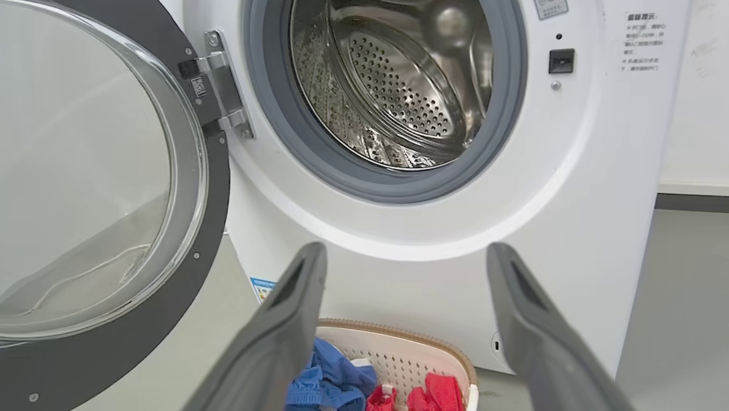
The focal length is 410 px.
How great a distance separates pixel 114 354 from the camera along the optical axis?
0.475 m

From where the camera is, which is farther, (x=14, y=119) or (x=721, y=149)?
(x=721, y=149)

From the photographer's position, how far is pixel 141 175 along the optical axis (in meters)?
0.517

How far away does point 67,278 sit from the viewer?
479 millimetres

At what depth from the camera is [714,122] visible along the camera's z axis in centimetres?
80.2

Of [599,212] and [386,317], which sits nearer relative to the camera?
[599,212]

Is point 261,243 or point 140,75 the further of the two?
point 261,243

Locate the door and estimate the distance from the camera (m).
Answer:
(37, 401), 0.399 m

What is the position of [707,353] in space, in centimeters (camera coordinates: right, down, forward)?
(54.3, 23.3, 58.4)

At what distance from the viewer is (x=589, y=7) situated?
0.348 m

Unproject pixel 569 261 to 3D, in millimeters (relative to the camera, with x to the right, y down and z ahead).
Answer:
(238, 64, 457)

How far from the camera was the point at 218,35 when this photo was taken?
53.7 centimetres

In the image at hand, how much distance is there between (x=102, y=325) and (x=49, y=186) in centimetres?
16.1

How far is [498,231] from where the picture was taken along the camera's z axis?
48.6 centimetres

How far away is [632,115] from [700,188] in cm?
72.2

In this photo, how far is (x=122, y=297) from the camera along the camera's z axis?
49.4 centimetres

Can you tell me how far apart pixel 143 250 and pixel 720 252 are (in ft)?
3.378

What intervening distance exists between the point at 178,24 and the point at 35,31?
0.153 metres
